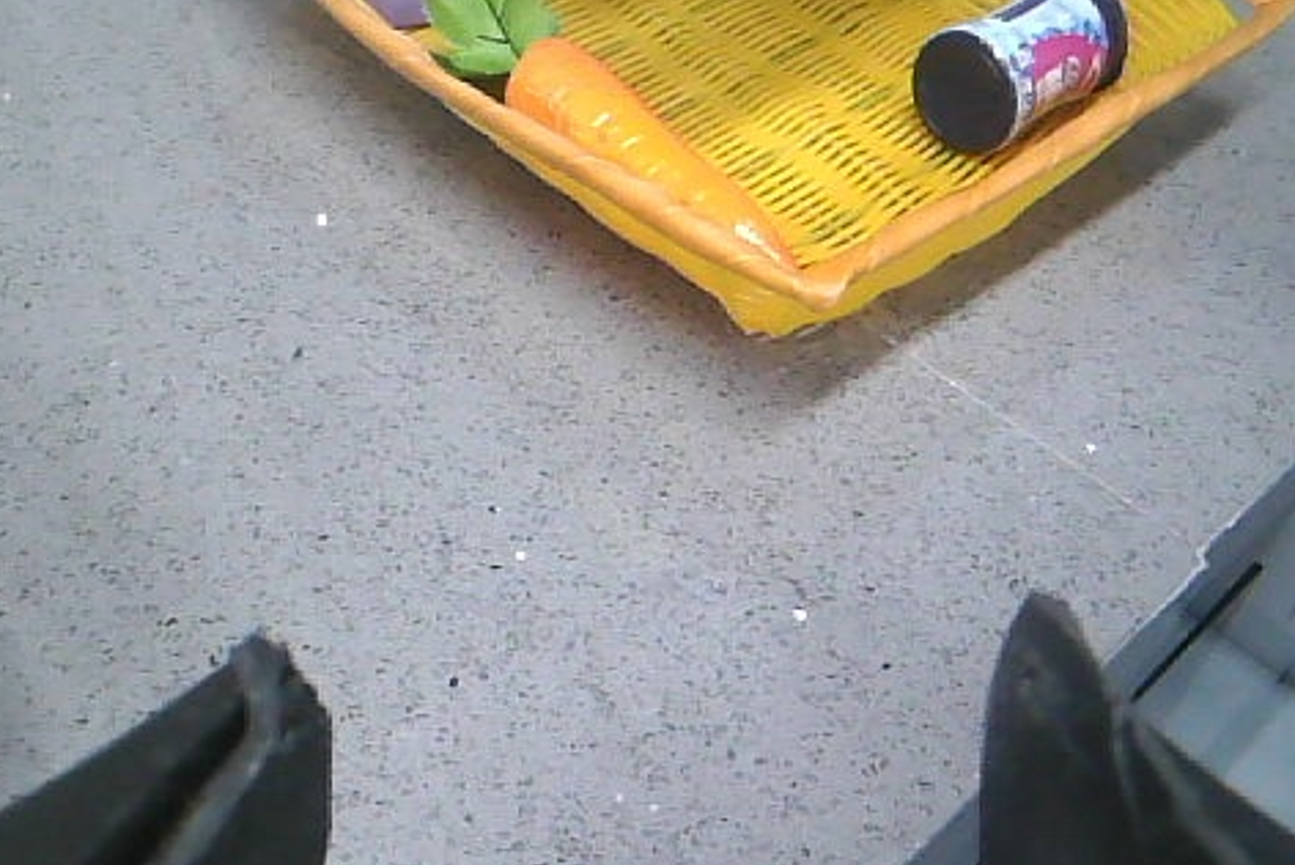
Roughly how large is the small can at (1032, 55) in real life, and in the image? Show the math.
Physical span ≈ 8.8 cm
Edges: (923, 114), (1124, 7)
Span in the image = √((1124 - 923)² + (114 - 7)²) = 228 px
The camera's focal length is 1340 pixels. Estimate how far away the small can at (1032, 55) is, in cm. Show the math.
Depth = focal length × physical span / span in the image = 1340 × 8.8 / 228 = 51.7 cm
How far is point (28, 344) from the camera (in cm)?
42.6
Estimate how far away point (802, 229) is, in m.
0.481
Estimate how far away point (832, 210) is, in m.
0.491
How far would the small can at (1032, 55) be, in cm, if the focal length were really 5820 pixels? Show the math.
Depth = focal length × physical span / span in the image = 5820 × 8.8 / 228 = 224.6 cm
